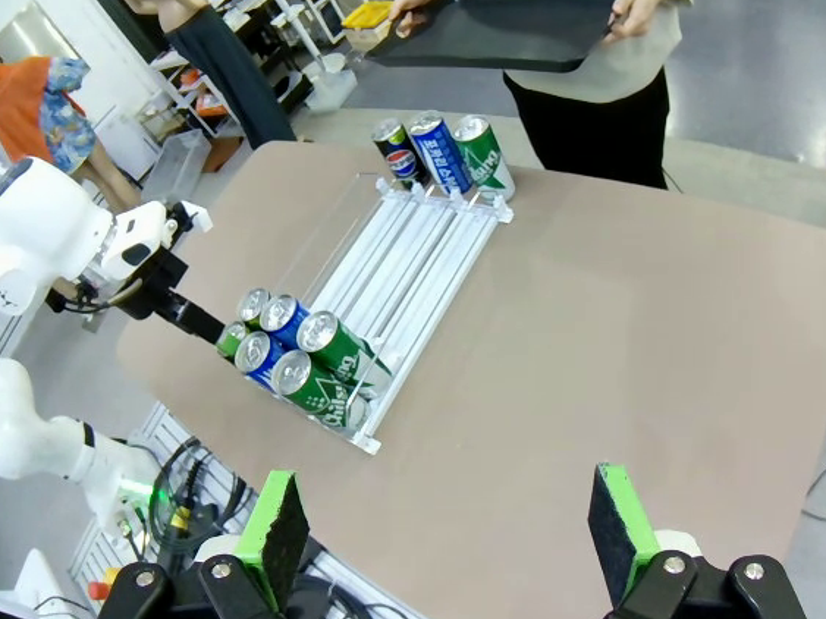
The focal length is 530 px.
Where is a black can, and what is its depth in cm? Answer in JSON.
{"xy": [390, 137], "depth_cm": 76.2}
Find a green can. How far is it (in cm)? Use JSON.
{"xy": [476, 140], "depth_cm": 66.7}
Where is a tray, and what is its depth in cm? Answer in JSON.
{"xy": [540, 27], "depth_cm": 65.5}
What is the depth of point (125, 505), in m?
0.834
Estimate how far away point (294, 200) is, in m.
0.972
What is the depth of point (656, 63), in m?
0.807
